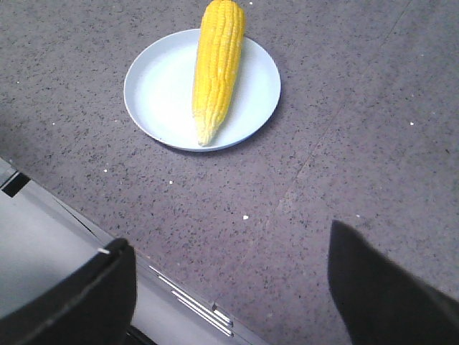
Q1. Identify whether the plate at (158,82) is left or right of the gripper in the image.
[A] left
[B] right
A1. A

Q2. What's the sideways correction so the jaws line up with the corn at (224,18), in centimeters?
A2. left 0.9 cm

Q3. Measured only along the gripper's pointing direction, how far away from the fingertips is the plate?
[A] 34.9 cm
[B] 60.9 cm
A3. A

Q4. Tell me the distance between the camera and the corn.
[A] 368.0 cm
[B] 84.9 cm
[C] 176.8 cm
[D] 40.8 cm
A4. D

